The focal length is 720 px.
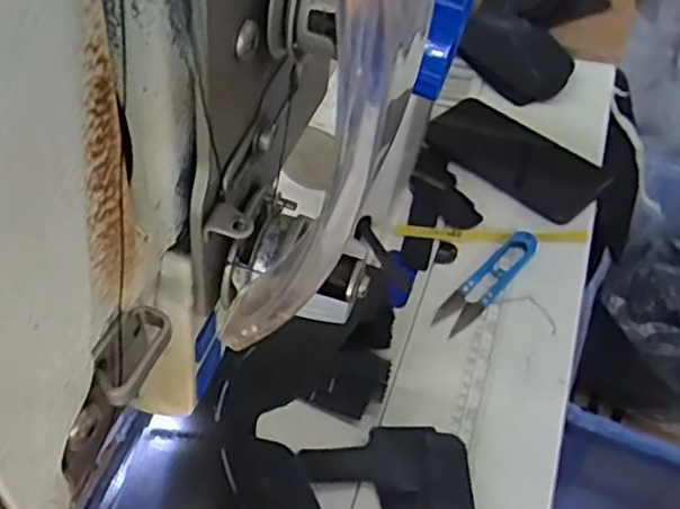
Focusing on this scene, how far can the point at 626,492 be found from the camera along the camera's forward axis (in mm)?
704

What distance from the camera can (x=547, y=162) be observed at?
0.627 m

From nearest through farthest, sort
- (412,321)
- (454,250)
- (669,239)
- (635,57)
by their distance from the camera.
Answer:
(412,321) < (454,250) < (669,239) < (635,57)

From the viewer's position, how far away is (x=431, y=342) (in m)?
0.512

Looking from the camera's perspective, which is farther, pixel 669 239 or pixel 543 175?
pixel 669 239

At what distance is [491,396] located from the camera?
486 millimetres

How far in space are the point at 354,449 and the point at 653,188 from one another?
0.564 metres

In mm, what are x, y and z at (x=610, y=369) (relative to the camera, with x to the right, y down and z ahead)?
(313, 133, 837)

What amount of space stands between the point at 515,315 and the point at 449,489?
0.145m

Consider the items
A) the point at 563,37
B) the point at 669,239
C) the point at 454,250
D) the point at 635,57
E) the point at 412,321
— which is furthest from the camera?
the point at 635,57

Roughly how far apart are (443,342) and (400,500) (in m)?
0.120

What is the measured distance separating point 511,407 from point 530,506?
63 mm

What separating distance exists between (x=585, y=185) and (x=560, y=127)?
75 mm

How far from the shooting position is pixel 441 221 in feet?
1.938

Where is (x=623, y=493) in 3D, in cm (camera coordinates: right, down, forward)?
(27.6, 23.3, 70.7)

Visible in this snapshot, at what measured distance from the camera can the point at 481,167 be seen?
2.085 ft

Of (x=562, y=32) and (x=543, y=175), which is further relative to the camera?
(x=562, y=32)

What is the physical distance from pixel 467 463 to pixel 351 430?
7.6 cm

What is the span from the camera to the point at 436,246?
0.576 m

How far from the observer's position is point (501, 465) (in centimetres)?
46.9

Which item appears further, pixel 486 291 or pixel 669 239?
pixel 669 239

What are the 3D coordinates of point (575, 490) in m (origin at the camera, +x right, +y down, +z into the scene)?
(0.236, 0.236, 0.726)

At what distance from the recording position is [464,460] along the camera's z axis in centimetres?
45.6
